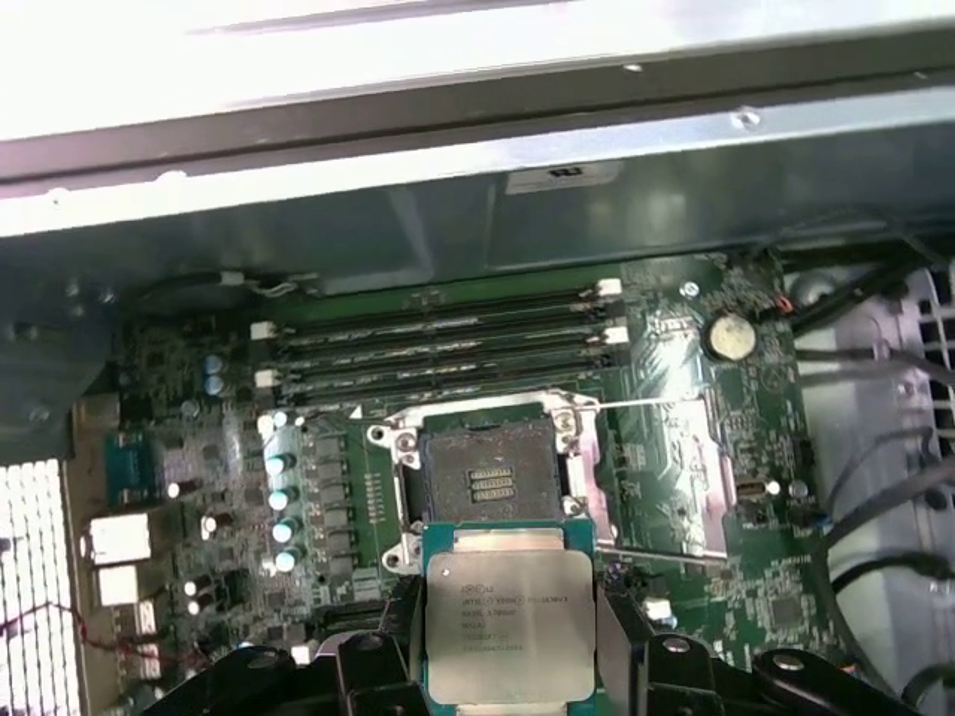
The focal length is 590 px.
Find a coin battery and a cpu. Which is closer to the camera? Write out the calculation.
Coin battery: pixel (730, 336), depth ≈ 25.9 cm
Cpu: pixel (508, 610), depth ≈ 15.1 cm
Comparison: 15.1 < 25.9
Closer: cpu
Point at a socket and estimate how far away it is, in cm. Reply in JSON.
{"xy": [493, 473], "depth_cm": 25.8}
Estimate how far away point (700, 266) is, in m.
0.268
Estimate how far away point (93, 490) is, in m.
0.239
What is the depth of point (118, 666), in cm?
24.0
